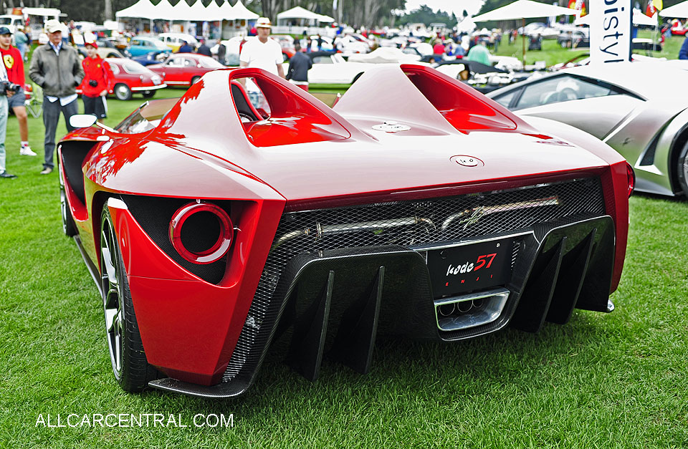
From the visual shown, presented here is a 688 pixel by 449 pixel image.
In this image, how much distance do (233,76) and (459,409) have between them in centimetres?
160

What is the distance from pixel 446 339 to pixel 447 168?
620 mm

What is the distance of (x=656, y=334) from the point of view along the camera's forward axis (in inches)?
110

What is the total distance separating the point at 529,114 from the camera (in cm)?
586

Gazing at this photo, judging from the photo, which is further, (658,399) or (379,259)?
(658,399)

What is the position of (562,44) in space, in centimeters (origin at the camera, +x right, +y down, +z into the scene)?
(1591, -1317, 4428)

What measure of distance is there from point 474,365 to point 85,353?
168 cm

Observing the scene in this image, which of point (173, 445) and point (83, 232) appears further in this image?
point (83, 232)

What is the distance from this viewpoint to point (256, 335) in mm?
1956

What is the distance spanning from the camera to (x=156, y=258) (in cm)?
189

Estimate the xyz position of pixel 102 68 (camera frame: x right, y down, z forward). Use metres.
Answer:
(-3.64, -2.35, 9.14)

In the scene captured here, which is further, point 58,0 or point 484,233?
point 58,0

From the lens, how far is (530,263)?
2.18 m

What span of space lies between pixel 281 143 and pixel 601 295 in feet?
4.81

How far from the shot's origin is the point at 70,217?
404 cm

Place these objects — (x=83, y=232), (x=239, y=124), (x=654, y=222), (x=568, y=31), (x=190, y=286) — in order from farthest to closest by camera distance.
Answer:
(x=568, y=31), (x=654, y=222), (x=83, y=232), (x=239, y=124), (x=190, y=286)

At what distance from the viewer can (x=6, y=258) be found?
12.9ft

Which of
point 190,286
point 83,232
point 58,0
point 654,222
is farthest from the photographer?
point 58,0

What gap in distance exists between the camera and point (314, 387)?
2340 millimetres

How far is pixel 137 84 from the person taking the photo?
17188 millimetres

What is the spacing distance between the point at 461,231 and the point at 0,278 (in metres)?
2.84

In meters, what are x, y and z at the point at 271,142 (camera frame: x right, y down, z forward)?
(-0.27, -0.30, 2.24)

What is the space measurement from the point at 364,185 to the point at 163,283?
0.70 meters
